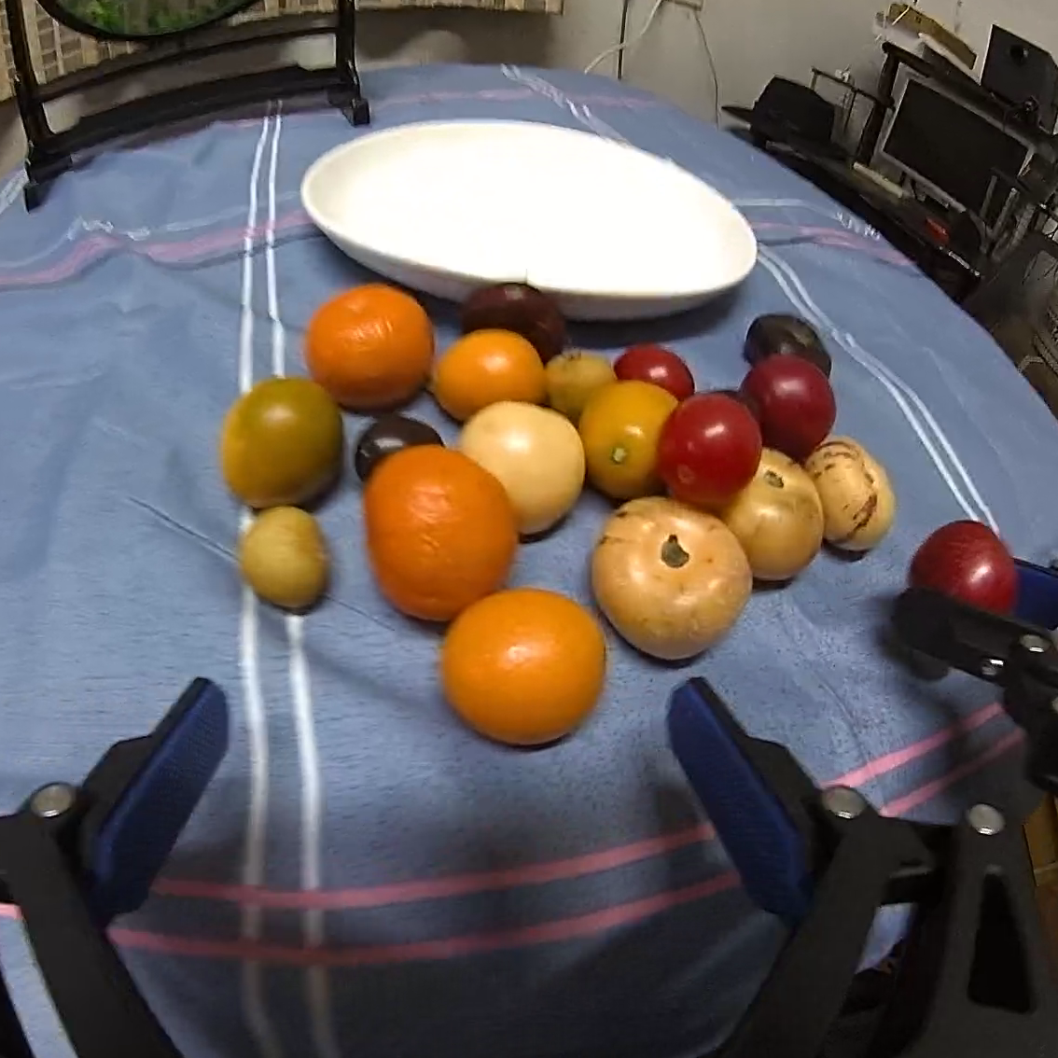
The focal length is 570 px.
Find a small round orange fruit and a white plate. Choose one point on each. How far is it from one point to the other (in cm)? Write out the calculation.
Small round orange fruit: at (527, 655), depth ≈ 11.7 cm
White plate: at (449, 209), depth ≈ 30.5 cm
Offset across the image ≈ 21.4 cm
Depth offset = 30.5 − 11.7 = 18.8 cm
Total distance = √(offset across the image² + depth offset²) = √(21.4² + 18.8²) = 28.5 cm
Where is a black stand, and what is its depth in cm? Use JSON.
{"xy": [50, 149], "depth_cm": 39.2}
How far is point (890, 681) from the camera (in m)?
0.14
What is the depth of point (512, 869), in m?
0.11
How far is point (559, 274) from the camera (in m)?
0.26
